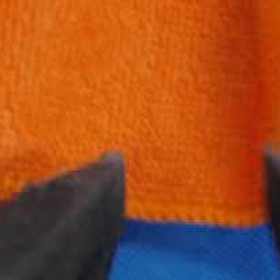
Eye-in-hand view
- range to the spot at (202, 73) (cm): 19.7
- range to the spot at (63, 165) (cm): 18.5
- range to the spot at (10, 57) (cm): 18.9
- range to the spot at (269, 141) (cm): 18.8
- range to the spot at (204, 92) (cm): 19.6
